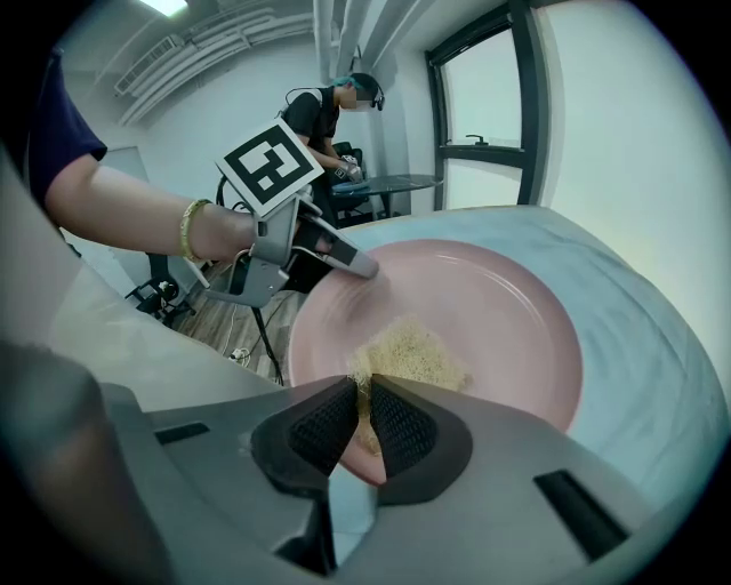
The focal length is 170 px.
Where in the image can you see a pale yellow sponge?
(411,357)

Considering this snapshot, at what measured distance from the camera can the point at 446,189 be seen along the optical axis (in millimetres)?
1380

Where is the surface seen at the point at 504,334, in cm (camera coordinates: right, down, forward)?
(13.1, 4.3, 13.4)

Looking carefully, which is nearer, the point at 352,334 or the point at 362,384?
the point at 362,384

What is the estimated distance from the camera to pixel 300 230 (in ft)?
0.493

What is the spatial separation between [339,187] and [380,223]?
763 millimetres

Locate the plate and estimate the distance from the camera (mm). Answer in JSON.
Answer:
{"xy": [503, 309], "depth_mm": 151}

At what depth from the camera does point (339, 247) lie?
0.545 feet

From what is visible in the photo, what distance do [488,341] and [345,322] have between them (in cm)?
14.0

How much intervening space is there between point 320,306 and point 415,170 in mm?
1597

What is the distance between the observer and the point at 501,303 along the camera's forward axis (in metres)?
0.155

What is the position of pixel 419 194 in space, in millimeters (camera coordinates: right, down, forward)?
(502, -862, 1427)

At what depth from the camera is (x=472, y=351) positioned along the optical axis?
13.5 cm

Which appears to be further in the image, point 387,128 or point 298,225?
point 387,128

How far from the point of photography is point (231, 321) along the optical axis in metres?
1.340

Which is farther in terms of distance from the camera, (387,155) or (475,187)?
(387,155)

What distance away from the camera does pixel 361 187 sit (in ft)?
3.057

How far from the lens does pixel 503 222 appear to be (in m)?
0.311

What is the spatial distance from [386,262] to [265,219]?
0.152m
